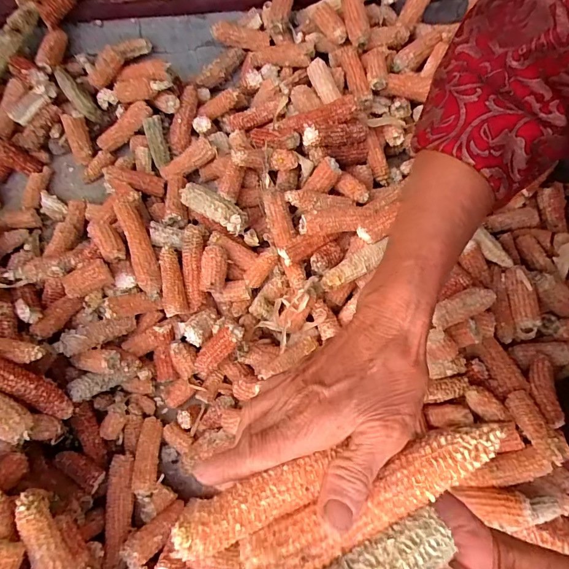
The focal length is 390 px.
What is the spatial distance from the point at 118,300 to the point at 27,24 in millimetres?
422

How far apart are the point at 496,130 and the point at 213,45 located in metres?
0.54

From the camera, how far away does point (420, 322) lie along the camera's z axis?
226 mm

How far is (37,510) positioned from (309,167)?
0.48 meters

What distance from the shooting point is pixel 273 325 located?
50.3 centimetres

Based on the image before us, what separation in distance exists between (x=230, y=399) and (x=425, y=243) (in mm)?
348

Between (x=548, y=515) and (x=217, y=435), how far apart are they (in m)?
0.36

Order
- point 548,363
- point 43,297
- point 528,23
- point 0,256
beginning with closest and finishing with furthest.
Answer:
point 528,23 < point 548,363 < point 43,297 < point 0,256

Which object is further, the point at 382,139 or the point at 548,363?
the point at 382,139

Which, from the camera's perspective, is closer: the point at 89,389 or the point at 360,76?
the point at 89,389

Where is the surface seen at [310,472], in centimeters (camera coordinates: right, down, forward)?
(1.5, 10.9, 22.6)

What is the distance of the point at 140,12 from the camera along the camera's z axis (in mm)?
603

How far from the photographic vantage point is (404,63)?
0.61 m

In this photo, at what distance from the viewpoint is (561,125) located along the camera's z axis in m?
0.25

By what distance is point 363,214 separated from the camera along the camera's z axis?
0.48m

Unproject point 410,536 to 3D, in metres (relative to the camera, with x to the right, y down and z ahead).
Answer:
(0.068, 0.135, 0.209)

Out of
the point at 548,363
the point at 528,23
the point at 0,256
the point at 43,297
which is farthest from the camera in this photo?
the point at 0,256

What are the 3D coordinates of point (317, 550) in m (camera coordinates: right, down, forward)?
(0.018, 0.142, 0.208)

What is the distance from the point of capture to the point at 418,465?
0.709ft

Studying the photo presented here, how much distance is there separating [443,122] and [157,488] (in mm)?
502

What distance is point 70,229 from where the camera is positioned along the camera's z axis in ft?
1.80

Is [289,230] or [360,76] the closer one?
[289,230]

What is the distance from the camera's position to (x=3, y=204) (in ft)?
1.97
